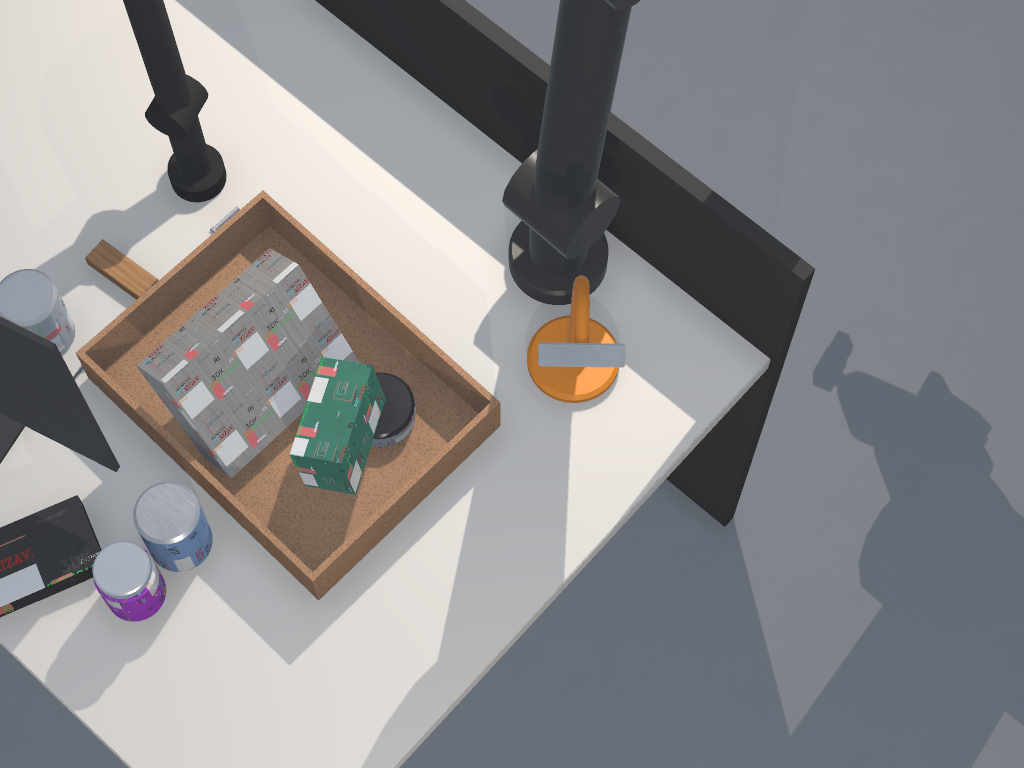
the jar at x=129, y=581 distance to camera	213 centimetres
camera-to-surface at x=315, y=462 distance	216 centimetres
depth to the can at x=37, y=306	225 centimetres
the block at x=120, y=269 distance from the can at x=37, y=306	15 centimetres
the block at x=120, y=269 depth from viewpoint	236 centimetres
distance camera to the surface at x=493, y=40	225 centimetres
